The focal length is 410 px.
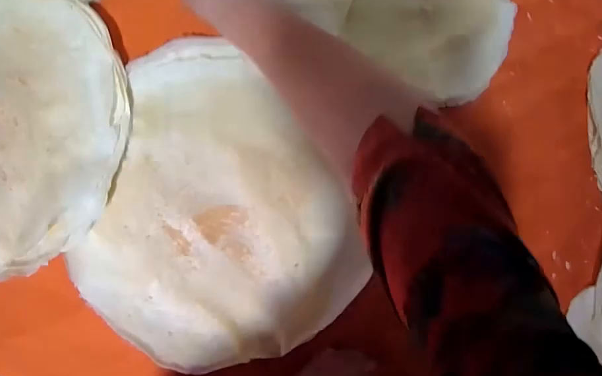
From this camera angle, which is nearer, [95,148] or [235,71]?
[95,148]

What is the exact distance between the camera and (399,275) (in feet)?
0.73

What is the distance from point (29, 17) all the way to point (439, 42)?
0.55 meters

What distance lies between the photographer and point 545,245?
0.64m

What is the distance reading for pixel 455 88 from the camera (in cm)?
53.4

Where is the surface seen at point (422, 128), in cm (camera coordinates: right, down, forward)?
(7.3, -3.4, 23.3)

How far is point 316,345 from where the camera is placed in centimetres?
48.5

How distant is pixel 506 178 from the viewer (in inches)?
24.01

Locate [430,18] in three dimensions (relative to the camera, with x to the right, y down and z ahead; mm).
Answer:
(199, -241, 539)

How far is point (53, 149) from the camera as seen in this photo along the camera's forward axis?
386 mm

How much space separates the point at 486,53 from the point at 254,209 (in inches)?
16.76

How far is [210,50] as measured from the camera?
1.471ft

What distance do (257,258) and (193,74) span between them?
0.740ft

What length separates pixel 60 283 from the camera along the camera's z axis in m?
0.39

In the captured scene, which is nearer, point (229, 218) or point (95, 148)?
point (95, 148)

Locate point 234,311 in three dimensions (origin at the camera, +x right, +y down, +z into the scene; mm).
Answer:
(-73, 144, 452)

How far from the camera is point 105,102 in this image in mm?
396

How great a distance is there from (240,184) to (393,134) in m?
0.26

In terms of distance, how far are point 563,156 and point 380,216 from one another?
0.61m

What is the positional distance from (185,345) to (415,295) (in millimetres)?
318
